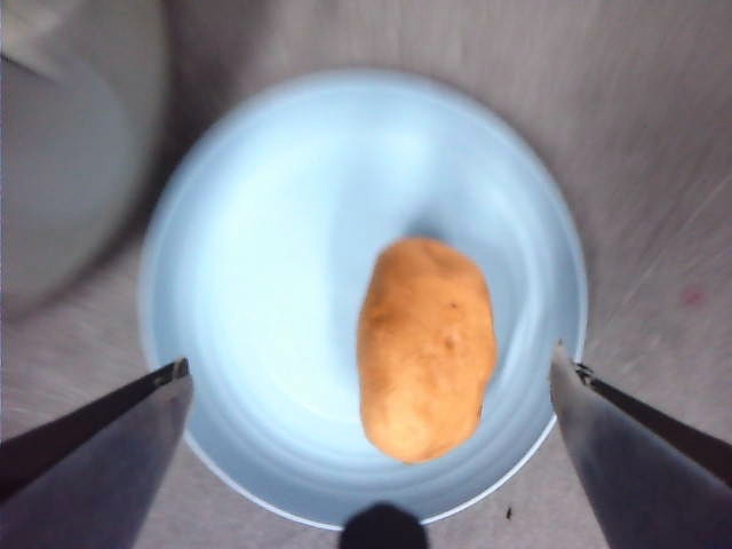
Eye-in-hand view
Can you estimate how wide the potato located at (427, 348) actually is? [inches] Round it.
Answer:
Something like 2 inches.
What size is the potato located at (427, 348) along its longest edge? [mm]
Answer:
It's about 91 millimetres long.
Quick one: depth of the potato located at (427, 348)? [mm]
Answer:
The potato located at (427, 348) sits about 199 millimetres away.
